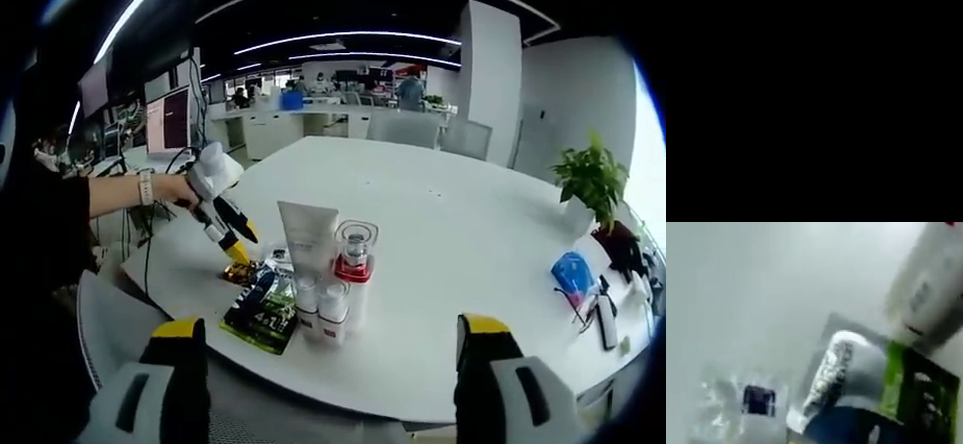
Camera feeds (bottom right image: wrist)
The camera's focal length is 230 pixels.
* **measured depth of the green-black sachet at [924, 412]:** 17.9 cm.
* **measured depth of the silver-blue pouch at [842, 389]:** 17.1 cm.
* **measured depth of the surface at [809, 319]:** 20.8 cm.
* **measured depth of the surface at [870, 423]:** 16.0 cm.
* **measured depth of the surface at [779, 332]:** 19.0 cm.
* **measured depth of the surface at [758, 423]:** 14.0 cm.
